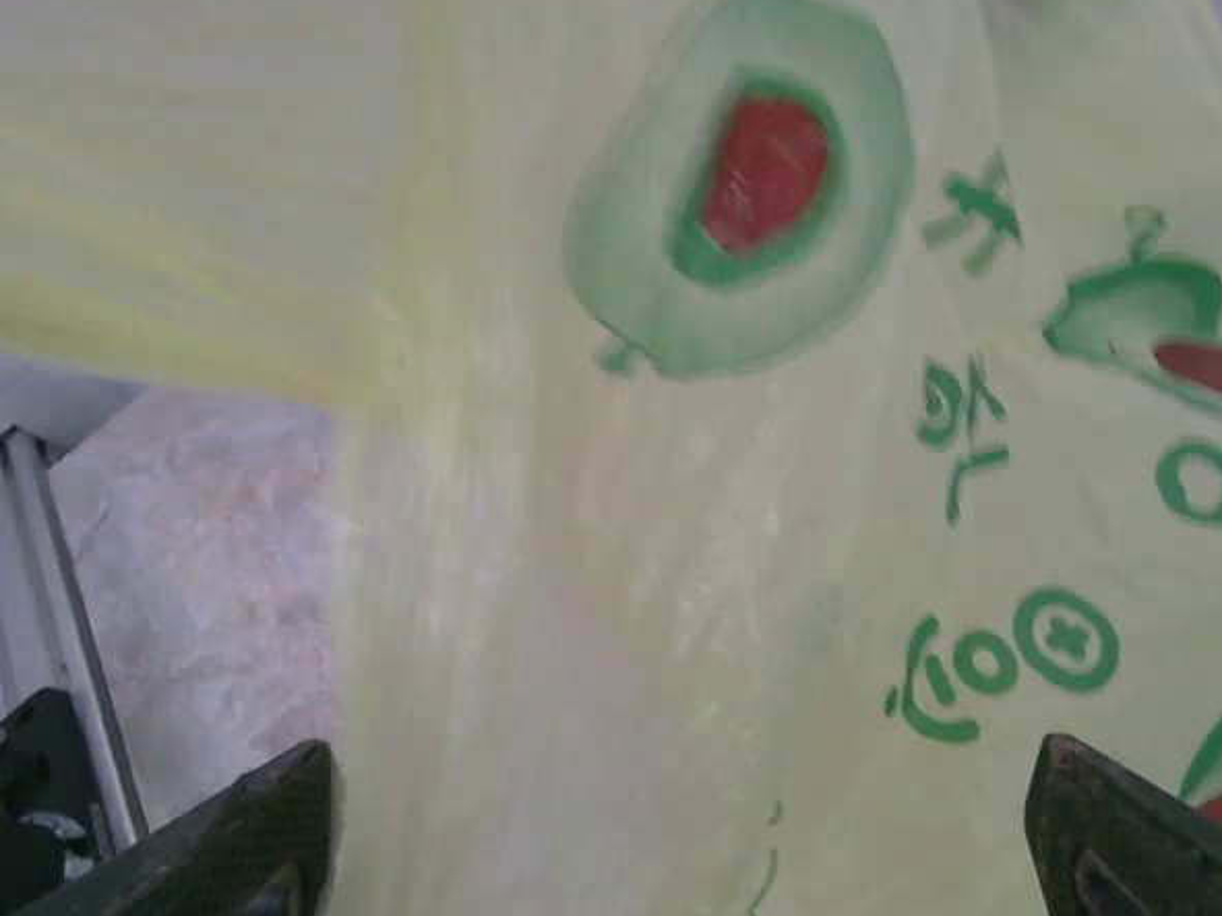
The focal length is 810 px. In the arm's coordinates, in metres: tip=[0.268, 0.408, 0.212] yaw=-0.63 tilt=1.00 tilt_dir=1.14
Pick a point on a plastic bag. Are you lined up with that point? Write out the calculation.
Plastic bag: pixel (807, 642)
Going straight down, the gripper lands at: (869, 885)
Offset right in the picture ~ -0.014 m
Offset up in the picture ~ 0.082 m
Picture right, in the arm's axes = (cos(yaw), sin(yaw)) = (cos(-0.63), sin(-0.63)) = (0.808, -0.589)
Picture up, in the arm's axes = (-sin(yaw), cos(yaw)) = (0.589, 0.808)
Move = offset right * picture right + offset up * picture up = -0.014 * (0.808, -0.589) + 0.082 * (0.589, 0.808) = (0.037, 0.075) m
Goal = tip + move = (0.268, 0.408) + (0.037, 0.075) = (0.305, 0.483) m
Length of the move = sqrt(0.037**2 + 0.075**2) = 0.084 m
Lined up (within 0.02 m)? 0.084 >= 0.02, so no
